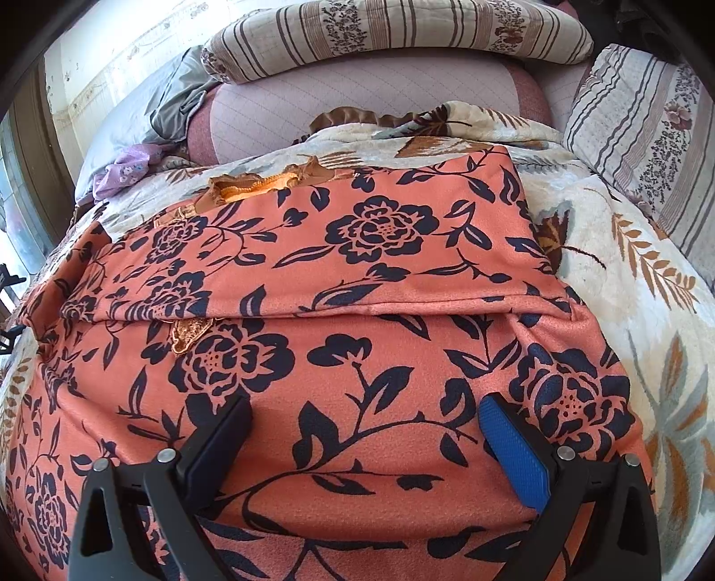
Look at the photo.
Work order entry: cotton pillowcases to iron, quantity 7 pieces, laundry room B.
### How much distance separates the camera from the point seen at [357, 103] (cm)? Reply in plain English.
37.6 centimetres from the camera.

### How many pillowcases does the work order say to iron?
The work order says to iron 7 pillowcases.

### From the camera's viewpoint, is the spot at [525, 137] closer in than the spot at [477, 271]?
no

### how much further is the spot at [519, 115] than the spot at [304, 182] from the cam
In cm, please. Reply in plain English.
By about 11.7 centimetres.

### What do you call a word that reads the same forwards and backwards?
A palindrome

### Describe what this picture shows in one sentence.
A coral-orange garment or cloth with a dark floral print lies on a bed with a leaf-patterned cover and cushions behind it, with two gripper fingers reaching in from the bottom.

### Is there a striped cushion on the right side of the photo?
Yes, there is a striped cushion on the right.

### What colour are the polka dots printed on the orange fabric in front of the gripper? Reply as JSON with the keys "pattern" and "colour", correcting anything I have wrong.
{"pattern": "flowers and leaves, not polka dots", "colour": "dark navy or black"}

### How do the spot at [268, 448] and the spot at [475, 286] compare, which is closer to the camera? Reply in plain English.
Looks like the spot at [268, 448].

